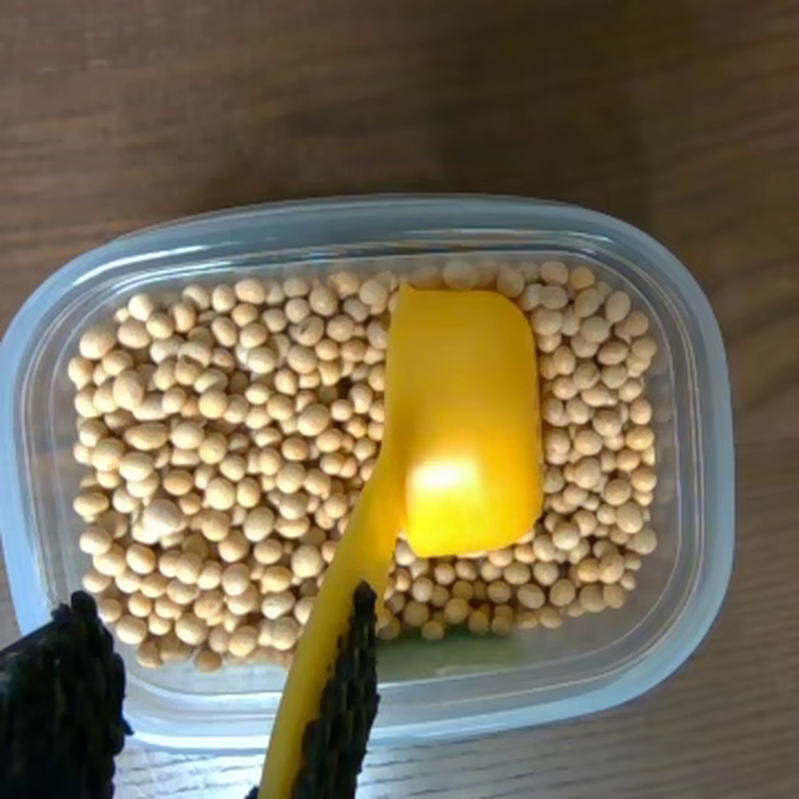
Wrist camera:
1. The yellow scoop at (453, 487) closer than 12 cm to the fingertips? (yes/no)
Yes.
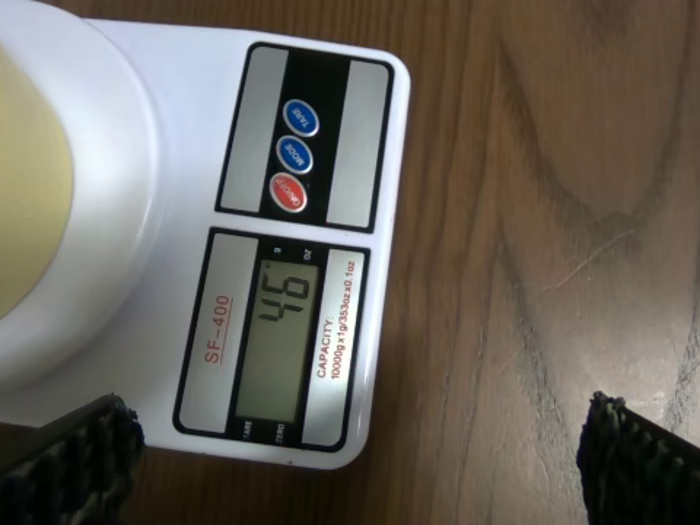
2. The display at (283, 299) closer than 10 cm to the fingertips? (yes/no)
Yes.
